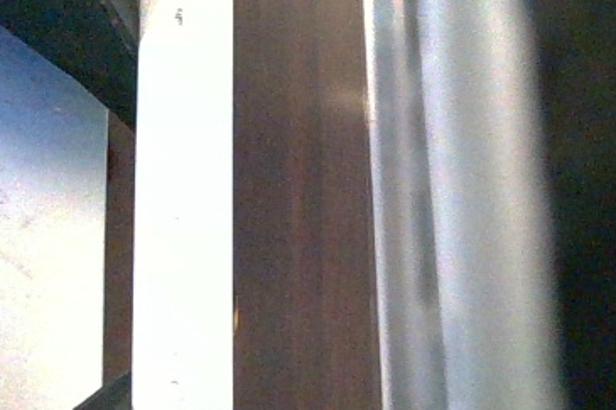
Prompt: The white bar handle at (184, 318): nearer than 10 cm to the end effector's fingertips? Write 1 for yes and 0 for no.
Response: 1

